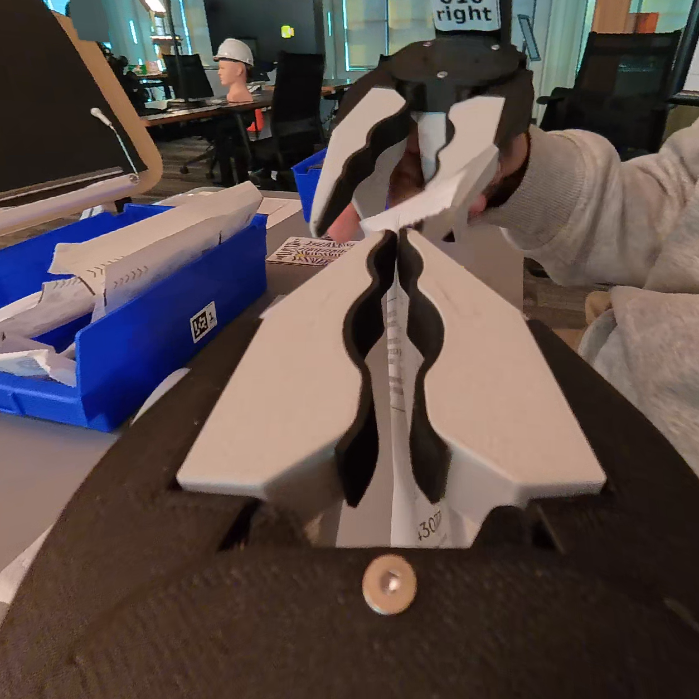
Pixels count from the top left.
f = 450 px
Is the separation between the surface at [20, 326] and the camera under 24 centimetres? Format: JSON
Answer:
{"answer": false}
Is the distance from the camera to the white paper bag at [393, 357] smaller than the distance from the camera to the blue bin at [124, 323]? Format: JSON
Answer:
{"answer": true}
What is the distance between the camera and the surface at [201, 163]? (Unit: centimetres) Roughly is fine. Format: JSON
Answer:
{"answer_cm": 429}
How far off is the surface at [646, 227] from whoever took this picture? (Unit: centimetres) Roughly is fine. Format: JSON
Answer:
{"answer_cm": 29}
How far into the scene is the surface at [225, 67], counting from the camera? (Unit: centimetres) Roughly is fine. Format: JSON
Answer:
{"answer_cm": 286}
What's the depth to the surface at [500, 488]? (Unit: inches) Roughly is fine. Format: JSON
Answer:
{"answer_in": 3}
